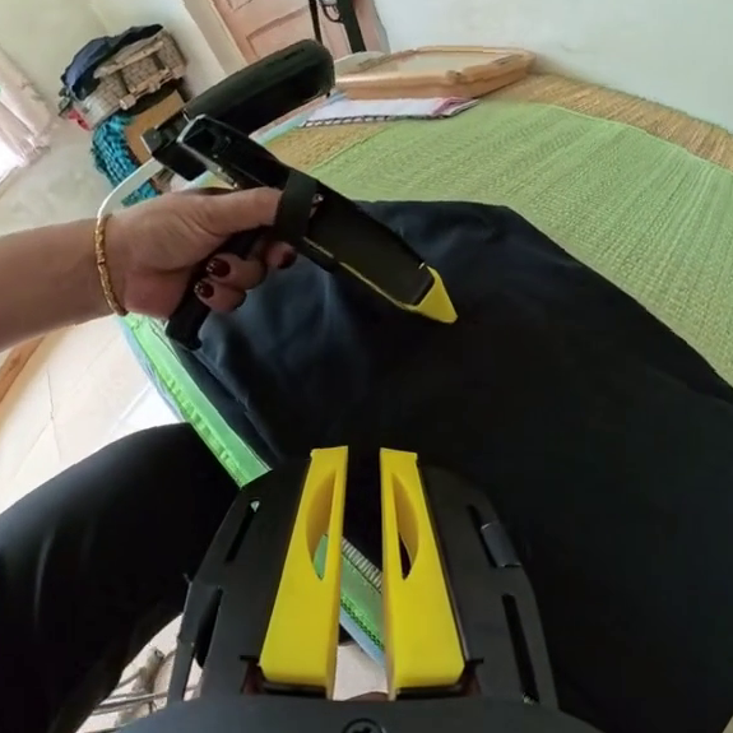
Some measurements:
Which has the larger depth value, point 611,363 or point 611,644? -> point 611,363
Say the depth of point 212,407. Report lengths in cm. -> 29.6
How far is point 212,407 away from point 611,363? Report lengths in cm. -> 32.6
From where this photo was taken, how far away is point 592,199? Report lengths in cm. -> 38.1
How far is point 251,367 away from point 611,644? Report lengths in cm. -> 33.3
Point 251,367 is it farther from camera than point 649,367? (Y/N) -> Y
